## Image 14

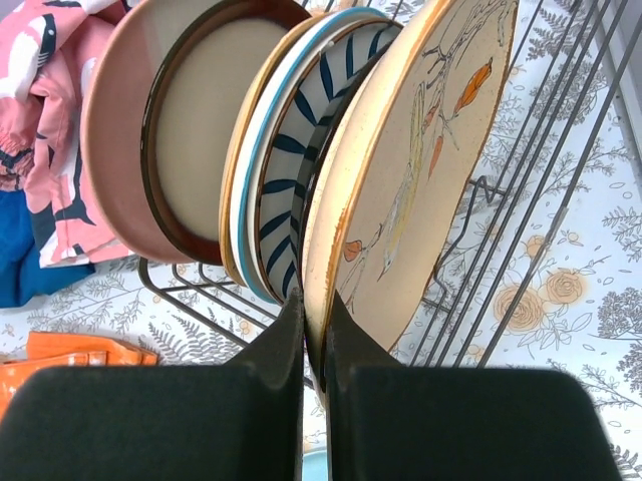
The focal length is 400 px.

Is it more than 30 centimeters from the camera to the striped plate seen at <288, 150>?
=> no
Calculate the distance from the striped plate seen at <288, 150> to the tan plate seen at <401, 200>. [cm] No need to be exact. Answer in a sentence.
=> The Euclidean distance from the striped plate seen at <288, 150> to the tan plate seen at <401, 200> measures 7 centimeters.
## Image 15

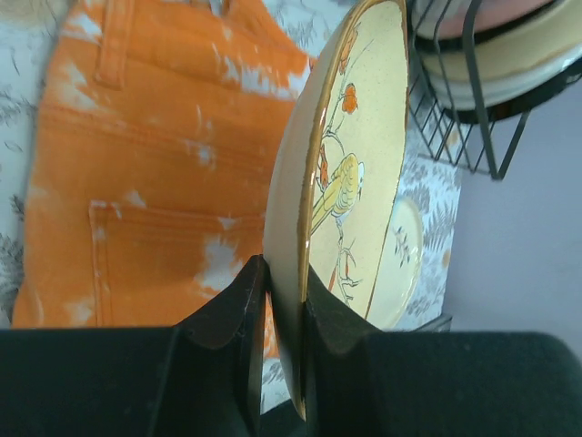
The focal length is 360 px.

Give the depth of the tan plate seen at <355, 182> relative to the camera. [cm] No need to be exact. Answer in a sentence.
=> The tan plate seen at <355, 182> has a depth from the camera of 22 centimeters.
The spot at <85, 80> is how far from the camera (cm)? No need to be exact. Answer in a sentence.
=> The distance from the camera to the spot at <85, 80> is 19 centimeters.
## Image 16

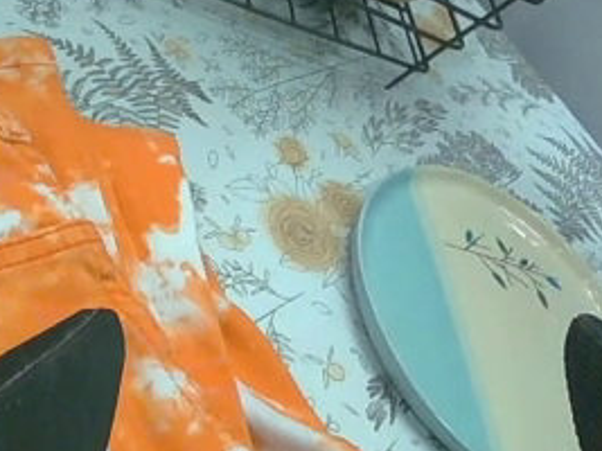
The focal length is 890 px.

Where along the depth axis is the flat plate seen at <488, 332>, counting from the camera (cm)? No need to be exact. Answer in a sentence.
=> The range from the camera to the flat plate seen at <488, 332> is 47 centimeters.
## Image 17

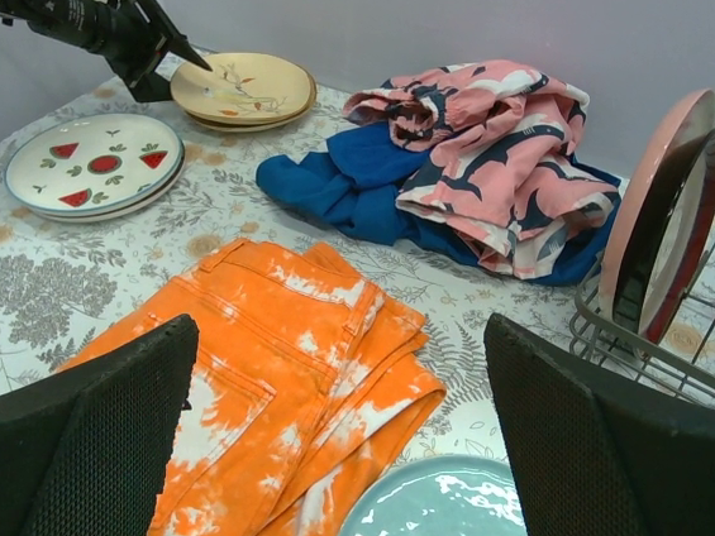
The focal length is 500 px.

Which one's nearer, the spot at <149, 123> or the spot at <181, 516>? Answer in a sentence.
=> Out of the spot at <149, 123> and the spot at <181, 516>, closest to the camera is the spot at <181, 516>.
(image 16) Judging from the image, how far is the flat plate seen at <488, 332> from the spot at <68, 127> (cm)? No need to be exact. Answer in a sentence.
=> The actual distance between the flat plate seen at <488, 332> and the spot at <68, 127> is close to 24 centimeters.
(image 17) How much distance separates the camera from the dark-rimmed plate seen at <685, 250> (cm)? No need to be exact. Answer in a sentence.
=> The distance between the lens and the dark-rimmed plate seen at <685, 250> is 48 centimeters.
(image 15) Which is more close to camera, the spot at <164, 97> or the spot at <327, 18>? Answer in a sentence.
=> In the comparison between the spot at <164, 97> and the spot at <327, 18>, the closer to the camera is the spot at <164, 97>.
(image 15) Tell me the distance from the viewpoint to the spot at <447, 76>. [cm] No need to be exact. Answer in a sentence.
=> The picture puts the spot at <447, 76> at a depth of 43 centimeters.
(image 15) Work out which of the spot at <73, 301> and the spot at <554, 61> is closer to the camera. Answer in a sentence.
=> Of the two, the spot at <73, 301> and the spot at <554, 61>, the one nearest the camera is the spot at <73, 301>.
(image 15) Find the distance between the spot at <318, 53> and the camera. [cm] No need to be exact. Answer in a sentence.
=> The spot at <318, 53> lies at roughly 35 centimeters from the camera.
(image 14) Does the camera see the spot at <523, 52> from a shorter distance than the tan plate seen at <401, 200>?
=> no
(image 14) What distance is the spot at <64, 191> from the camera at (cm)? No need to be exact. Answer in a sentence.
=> The camera sees the spot at <64, 191> at a depth of 38 centimeters.
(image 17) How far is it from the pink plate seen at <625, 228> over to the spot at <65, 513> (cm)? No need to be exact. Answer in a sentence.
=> The distance of the pink plate seen at <625, 228> from the spot at <65, 513> is about 38 centimeters.
